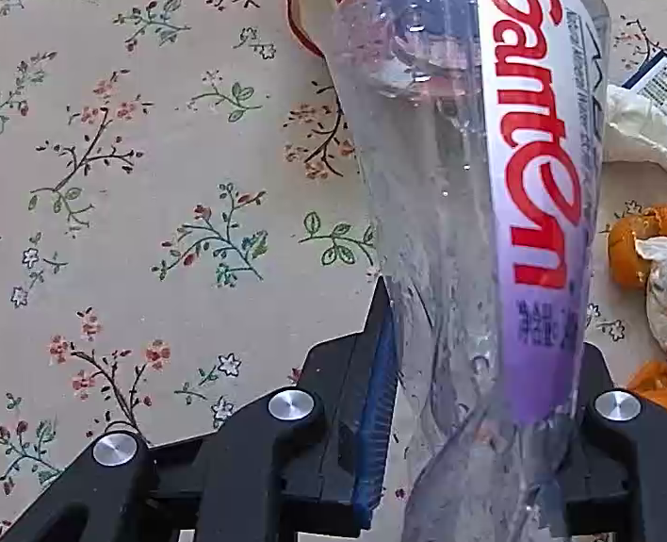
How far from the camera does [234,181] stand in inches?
10.06

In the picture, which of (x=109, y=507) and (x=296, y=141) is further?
(x=296, y=141)

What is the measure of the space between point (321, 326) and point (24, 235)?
0.469 feet

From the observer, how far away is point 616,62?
29.1 centimetres

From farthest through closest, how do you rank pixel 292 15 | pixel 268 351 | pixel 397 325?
pixel 292 15
pixel 268 351
pixel 397 325

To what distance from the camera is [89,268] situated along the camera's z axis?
23.9 centimetres

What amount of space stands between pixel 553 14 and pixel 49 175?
24.2cm

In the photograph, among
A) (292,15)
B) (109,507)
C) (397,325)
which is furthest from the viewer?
(292,15)

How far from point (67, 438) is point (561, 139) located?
0.711 ft

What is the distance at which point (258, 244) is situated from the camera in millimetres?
247

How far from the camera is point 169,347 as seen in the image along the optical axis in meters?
0.23

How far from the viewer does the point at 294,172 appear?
25.8 cm

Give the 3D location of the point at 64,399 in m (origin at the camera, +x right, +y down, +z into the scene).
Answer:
(-0.113, 0.057, 0.219)

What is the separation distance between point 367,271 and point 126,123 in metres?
0.14

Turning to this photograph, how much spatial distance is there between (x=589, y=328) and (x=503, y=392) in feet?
0.60

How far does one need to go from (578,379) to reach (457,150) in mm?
41

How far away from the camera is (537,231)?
0.08 metres

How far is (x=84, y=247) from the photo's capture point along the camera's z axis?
0.24 m

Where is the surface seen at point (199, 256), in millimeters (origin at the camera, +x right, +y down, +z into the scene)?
(-57, -4, 243)

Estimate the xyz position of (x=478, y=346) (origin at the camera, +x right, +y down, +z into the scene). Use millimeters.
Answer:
(20, 11, 81)

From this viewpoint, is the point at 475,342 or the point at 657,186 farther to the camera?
the point at 657,186

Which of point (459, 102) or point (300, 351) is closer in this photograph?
point (459, 102)

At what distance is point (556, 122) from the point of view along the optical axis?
81 mm
